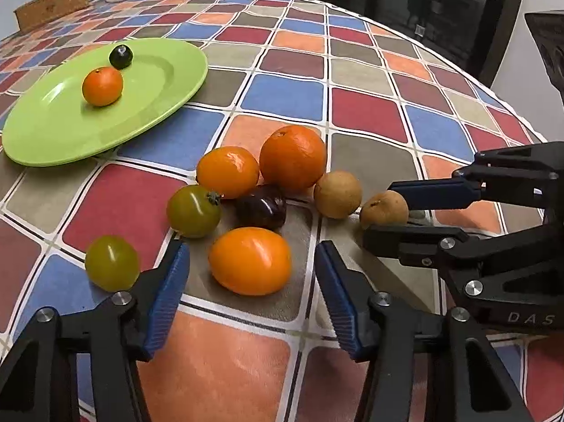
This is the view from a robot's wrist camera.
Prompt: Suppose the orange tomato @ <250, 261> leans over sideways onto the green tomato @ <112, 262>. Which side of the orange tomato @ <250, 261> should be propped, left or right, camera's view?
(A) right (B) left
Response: B

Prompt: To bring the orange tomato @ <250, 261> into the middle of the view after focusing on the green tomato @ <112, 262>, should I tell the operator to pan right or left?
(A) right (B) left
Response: A

